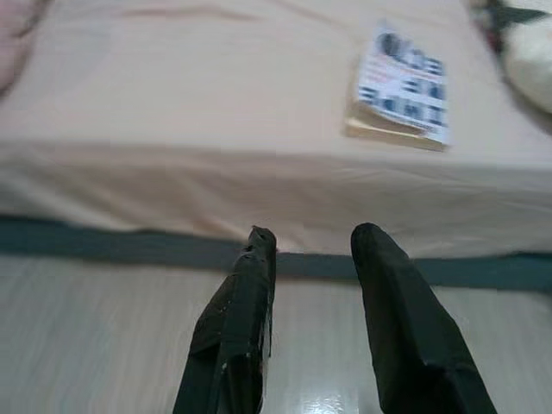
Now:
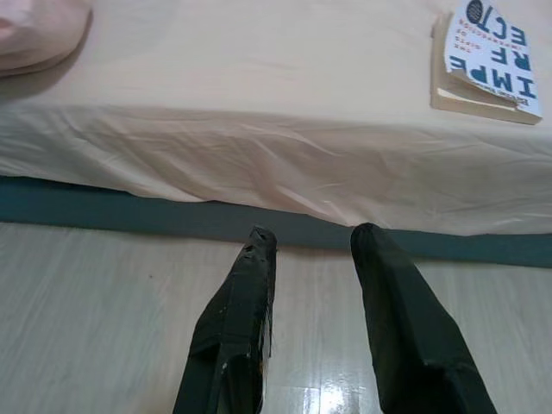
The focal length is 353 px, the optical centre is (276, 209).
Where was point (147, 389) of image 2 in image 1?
out of view
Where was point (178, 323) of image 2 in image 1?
[124, 348]
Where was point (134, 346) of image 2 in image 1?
[76, 374]
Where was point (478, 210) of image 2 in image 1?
[407, 237]
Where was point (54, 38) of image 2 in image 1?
out of view
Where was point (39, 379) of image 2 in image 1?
out of view
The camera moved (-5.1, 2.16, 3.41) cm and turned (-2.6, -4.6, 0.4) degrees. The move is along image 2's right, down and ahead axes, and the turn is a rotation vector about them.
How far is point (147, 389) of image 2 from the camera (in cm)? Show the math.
Match in image 1: out of view, so can't triangulate
Depth by eye ~ 67.9 cm
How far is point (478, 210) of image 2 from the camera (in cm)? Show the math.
Match in image 1: (407, 237)
Lens distortion: small
Without the rotation = (407, 237) rotated by (2.6, 4.6, -0.4) degrees = (440, 221)
Shift in x = 440 - 478 = -38 px
Pixels from centre = 440 - 276 = 164 px
Depth = (focal length * move right - pixels from centre * move ahead) / shift = (353 * (-5.1) - 164 * 3.41) / (-38) = (-1800.3 - 559.24) / (-38) = -2359.54 / (-38) = 62.1 cm
